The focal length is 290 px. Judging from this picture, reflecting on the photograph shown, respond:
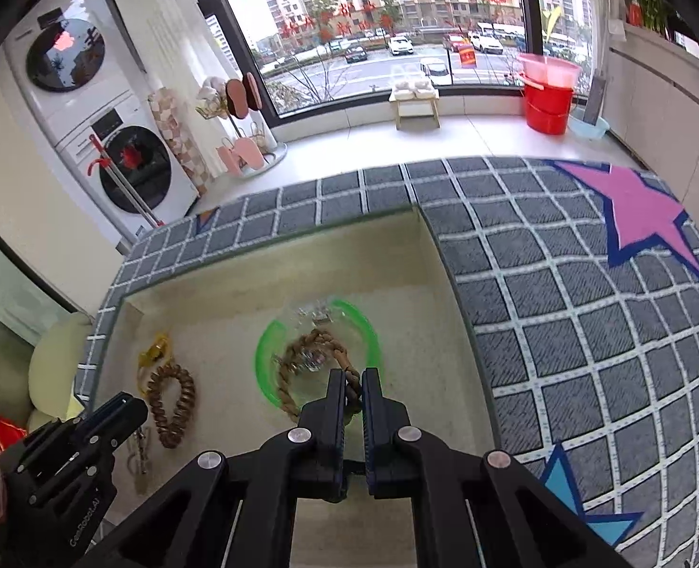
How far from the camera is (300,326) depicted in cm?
17.8

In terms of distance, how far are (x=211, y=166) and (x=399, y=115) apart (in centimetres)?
121.9

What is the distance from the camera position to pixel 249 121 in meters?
1.503

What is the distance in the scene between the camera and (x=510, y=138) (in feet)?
4.106

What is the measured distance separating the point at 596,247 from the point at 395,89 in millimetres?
1626

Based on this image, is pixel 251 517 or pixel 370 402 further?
pixel 370 402

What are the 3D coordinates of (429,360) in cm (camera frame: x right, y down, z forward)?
(4.5, 4.3, 15.6)

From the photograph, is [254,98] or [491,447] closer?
[491,447]

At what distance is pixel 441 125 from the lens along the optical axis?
1451 millimetres

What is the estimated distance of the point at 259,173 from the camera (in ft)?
5.178

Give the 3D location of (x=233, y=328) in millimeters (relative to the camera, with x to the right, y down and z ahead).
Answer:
(-86, 32, 203)

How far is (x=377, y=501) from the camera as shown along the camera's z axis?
11.5 cm

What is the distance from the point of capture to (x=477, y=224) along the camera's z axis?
20.8cm

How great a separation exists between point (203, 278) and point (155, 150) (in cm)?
159.6

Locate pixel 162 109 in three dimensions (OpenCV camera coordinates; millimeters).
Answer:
(-1038, -1000, 1172)

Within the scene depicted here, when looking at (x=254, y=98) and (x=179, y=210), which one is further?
(x=179, y=210)

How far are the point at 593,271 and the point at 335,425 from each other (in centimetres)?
20.3

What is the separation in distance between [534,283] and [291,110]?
1.977 metres

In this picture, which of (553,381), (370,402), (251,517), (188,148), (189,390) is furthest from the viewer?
(188,148)

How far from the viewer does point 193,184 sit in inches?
61.76

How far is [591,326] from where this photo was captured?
0.448 ft

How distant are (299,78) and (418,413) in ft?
6.460

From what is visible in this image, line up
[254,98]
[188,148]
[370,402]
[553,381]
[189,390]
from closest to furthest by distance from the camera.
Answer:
[370,402], [553,381], [189,390], [254,98], [188,148]
